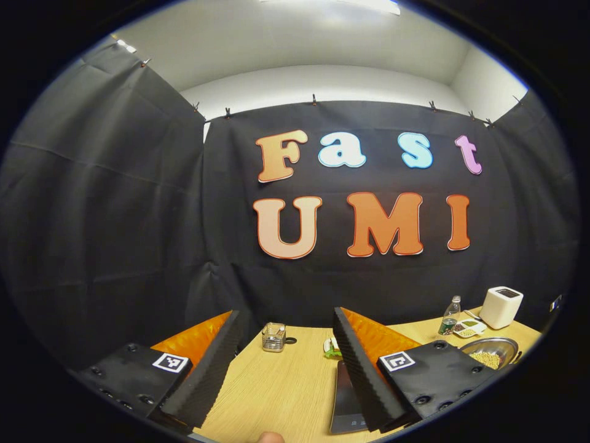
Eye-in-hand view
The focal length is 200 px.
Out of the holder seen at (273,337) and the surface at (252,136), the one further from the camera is the surface at (252,136).
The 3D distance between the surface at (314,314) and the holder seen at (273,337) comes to 10.9 inches.
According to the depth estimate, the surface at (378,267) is 29.5 inches from the camera.
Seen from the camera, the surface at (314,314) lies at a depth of 31.0 inches.
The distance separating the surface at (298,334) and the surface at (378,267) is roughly 18.1 inches.
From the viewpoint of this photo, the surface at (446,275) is 26.7 inches away.
